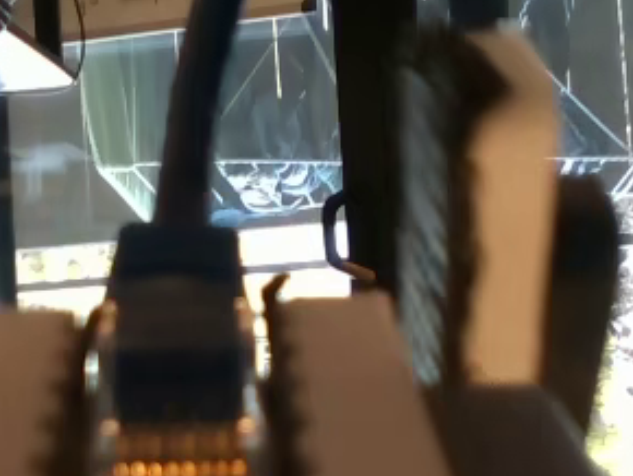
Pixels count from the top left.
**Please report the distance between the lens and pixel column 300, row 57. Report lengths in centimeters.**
305.6

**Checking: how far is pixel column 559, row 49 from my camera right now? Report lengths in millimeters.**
3168

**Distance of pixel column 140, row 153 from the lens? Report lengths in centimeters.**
306.1

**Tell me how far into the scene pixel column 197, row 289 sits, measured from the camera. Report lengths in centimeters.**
12.4

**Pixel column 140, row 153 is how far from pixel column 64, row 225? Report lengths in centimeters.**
27.2

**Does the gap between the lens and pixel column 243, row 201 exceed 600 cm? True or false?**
False

